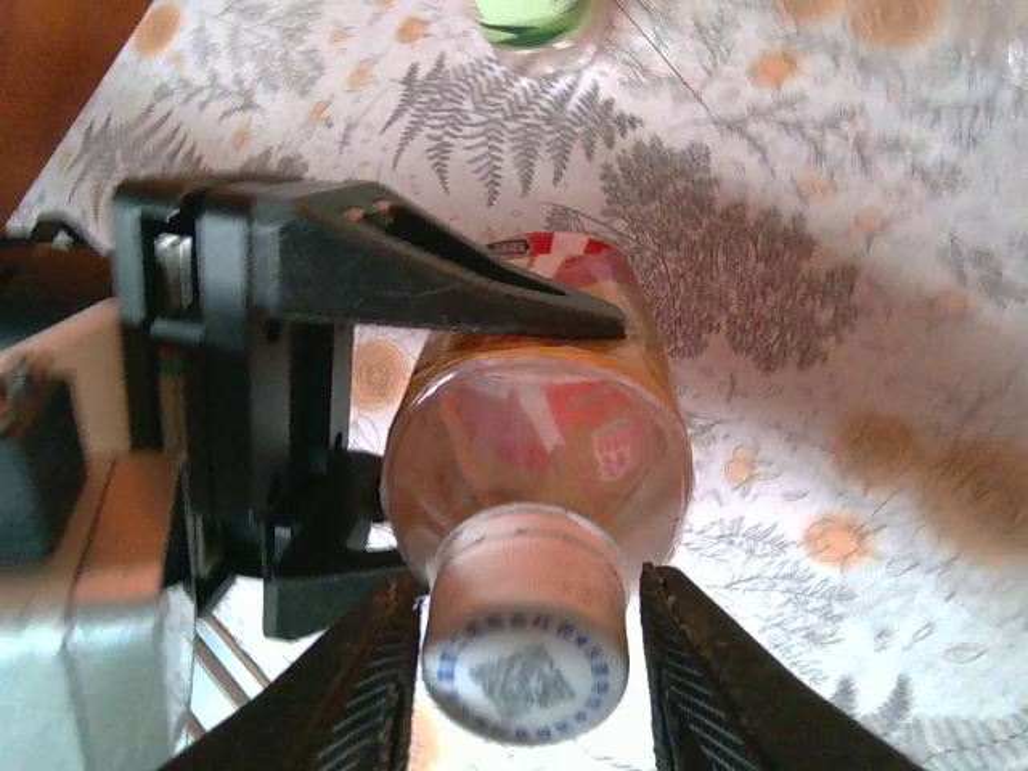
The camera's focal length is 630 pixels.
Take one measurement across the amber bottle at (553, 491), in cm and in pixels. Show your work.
Actual span ≈ 6.2 cm
Endpoints: (390, 435), (676, 534)
Span in pixels = √((676 − 390)² + (534 − 435)²) = 303 px
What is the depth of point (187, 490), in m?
0.133
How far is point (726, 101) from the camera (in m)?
0.303
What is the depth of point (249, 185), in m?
0.125
